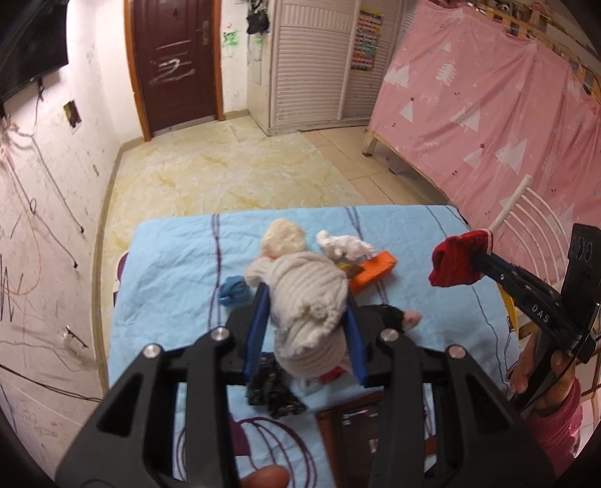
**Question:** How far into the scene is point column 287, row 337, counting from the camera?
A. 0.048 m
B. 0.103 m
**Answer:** B

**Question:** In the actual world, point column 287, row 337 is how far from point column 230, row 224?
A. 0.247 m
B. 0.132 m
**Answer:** A

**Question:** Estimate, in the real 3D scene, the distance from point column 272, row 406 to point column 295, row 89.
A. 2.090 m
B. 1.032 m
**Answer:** A

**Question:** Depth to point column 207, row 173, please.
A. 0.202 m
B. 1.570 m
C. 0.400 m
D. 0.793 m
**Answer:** B

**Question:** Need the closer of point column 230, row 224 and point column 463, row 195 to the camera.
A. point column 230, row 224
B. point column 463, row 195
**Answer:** A

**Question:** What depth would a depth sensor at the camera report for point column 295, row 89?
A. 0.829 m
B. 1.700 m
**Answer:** B

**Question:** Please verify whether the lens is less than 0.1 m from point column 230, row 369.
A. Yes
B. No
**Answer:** A

